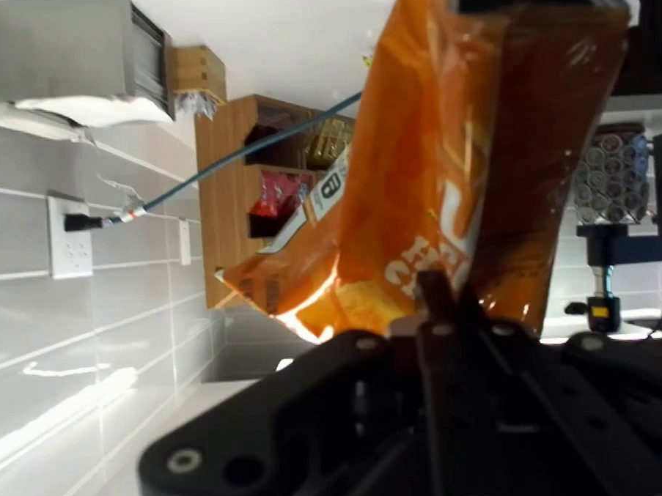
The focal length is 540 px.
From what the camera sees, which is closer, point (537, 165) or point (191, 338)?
point (537, 165)

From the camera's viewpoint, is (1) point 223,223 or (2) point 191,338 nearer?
(1) point 223,223

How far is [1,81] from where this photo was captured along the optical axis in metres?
0.598

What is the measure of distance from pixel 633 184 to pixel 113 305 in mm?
1315

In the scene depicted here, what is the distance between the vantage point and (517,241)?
5.74 inches

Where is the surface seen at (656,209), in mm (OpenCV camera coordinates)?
(1012, -121, 1654)

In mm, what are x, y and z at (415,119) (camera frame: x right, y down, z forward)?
(24, -37, 153)

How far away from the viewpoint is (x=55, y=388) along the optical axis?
29.57 inches

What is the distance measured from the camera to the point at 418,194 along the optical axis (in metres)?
0.159

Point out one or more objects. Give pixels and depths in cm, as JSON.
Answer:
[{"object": "bag", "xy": [396, 188], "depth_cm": 16.2}]

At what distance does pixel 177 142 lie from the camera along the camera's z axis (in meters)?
1.335

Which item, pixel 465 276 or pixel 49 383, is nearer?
pixel 465 276

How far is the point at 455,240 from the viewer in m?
0.141

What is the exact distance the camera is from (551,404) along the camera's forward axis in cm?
9.2

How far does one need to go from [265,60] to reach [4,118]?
1.177ft

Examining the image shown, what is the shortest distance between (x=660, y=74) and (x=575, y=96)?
1427 millimetres

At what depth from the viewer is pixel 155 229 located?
47.05 inches
